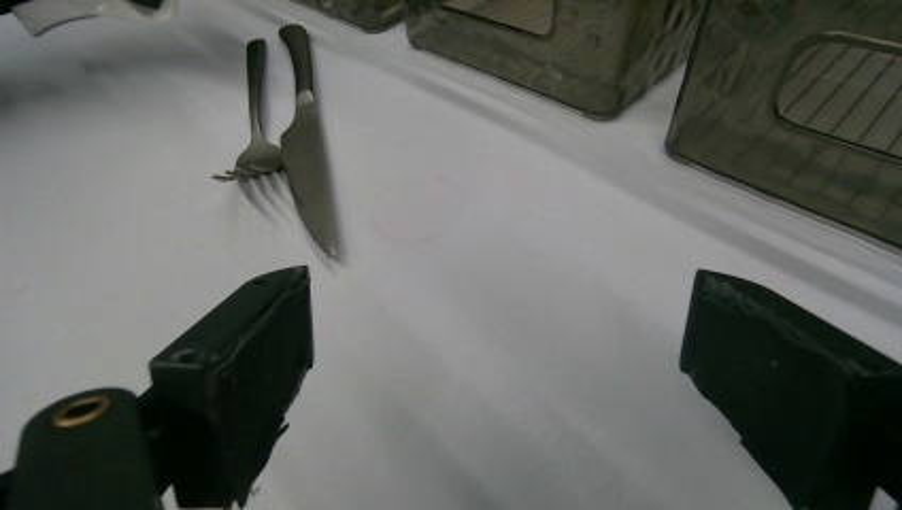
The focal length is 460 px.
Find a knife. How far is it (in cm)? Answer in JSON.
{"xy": [303, 137], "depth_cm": 23.1}
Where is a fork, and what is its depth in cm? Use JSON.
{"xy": [258, 162], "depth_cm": 22.2}
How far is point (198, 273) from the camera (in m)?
0.182
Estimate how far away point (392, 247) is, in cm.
18.0
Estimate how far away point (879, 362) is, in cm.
6.1
